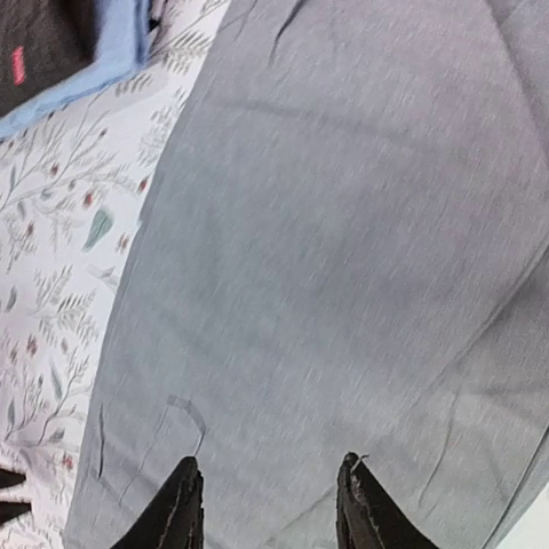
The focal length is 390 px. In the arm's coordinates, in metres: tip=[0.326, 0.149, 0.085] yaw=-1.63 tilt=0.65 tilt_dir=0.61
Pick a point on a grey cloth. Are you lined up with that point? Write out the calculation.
Grey cloth: at (374, 269)
Where the gripper would land if lowered vertically: (339, 402)
Gap right in the image ≈ 0.015 m
Gap up in the image ≈ 0.056 m
Image right, in the arm's axes = (cos(yaw), sin(yaw)) = (cos(-1.63), sin(-1.63)) = (-0.059, -0.998)
Image up, in the arm's axes = (-sin(yaw), cos(yaw)) = (0.998, -0.059)
Move = gap right * image right + gap up * image up = 0.015 * (-0.059, -0.998) + 0.056 * (0.998, -0.059) = (0.055, -0.018) m
Target = tip + move = (0.326, 0.149) + (0.055, -0.018) = (0.381, 0.131) m
Length of the move = sqrt(0.055^2 + (-0.018)^2) = 0.058 m
Lined up (within 0.02 m)? 0.058 >= 0.02, so no
